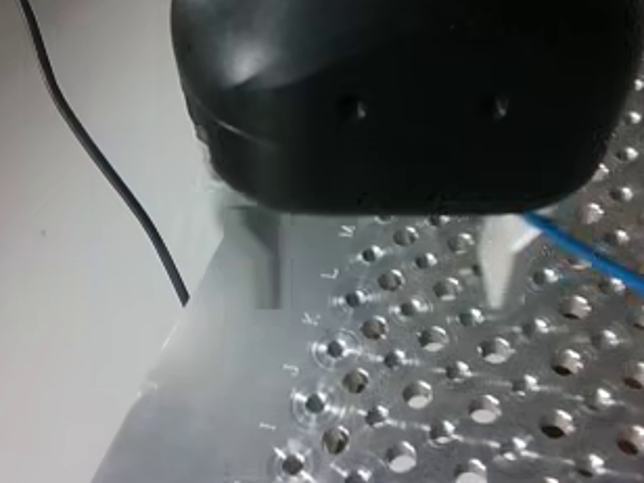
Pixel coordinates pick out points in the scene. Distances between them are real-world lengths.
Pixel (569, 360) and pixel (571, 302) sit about 2.1 cm from each other.
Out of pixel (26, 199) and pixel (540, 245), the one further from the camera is pixel (26, 199).
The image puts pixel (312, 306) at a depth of 22.2 cm.
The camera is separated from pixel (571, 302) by 20.2 cm.
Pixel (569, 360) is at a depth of 19.0 cm.
